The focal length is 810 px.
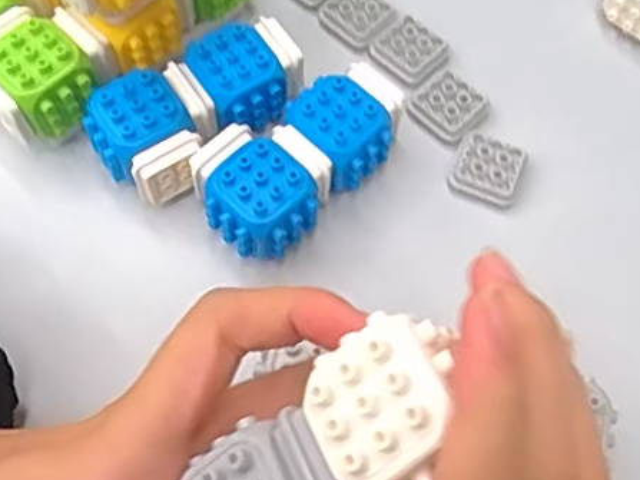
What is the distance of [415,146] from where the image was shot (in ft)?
1.068

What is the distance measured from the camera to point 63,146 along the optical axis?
32.2 centimetres

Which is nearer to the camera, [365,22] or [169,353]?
[169,353]

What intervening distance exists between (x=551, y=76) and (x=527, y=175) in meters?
0.054

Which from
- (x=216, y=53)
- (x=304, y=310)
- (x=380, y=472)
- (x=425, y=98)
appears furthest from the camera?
(x=425, y=98)

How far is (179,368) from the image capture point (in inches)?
7.62

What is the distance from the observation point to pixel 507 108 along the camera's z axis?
337 mm

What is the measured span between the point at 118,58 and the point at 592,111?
19.7 cm

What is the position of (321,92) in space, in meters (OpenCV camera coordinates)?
(0.001, -0.055, 0.298)

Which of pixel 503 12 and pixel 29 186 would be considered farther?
pixel 503 12

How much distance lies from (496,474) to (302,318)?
6.5cm

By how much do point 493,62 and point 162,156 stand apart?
15.2 cm

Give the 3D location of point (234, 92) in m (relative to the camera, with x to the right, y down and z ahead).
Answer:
(-0.032, -0.055, 0.298)

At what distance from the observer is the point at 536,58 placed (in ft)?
1.150

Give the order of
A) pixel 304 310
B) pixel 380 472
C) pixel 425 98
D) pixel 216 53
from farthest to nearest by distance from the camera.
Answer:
pixel 425 98
pixel 216 53
pixel 304 310
pixel 380 472

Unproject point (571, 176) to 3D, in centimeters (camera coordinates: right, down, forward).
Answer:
(10.4, -2.6, 32.8)

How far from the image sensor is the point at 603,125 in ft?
1.113

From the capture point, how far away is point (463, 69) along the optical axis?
0.341 meters

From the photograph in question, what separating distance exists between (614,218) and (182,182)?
0.174 meters

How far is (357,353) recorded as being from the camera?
0.168 meters

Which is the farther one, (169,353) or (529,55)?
(529,55)

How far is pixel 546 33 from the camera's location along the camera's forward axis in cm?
35.6

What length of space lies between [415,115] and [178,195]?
0.101m
